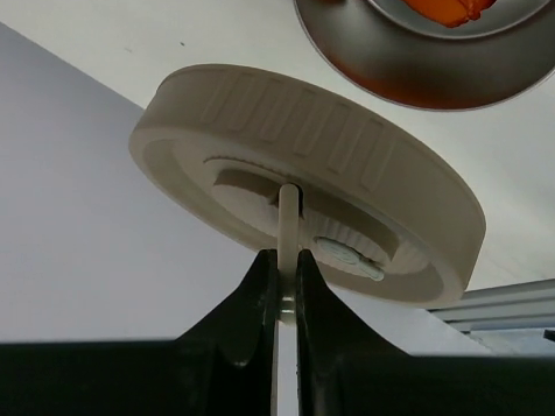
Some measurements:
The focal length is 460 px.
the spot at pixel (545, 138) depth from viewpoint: 0.265 m.
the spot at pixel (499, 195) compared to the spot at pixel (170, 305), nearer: The spot at pixel (499, 195).
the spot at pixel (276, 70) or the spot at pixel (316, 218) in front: The spot at pixel (316, 218).
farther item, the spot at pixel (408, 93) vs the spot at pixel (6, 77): The spot at pixel (6, 77).
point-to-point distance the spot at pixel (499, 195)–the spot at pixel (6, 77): 0.487 m.
